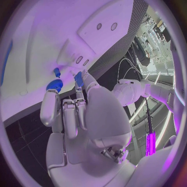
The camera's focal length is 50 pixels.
1. Let me know the depth of the small blue peg near <57, 71>. Roughly is fine. Answer in a sentence.
Its depth is about 4 in.
2. Measure how far the spot at <50, 52> and the blue gear near <54, 85> are from each other. Roughly is fine. Tell me briefly.
Estimated: 4 in.
3. Straight-line distance, the small blue peg near <57, 71> to the spot at <108, 60>? Roughly is fine. Answer in a sentence.
I get 13 in.
4. Range to the blue gear near <54, 85>? Roughly is fine. Tell me briefly.
About 6 in from the camera.
5. Depth to the spot at <99, 75>, please. Roughly is fine. Tell me briefly.
21 in.
6. Is the spot at <108, 60> less than 30 in from the camera?
yes
7. the depth at the spot at <50, 52>? Roughly is fine. Answer in a sentence.
It's about 3 in away.
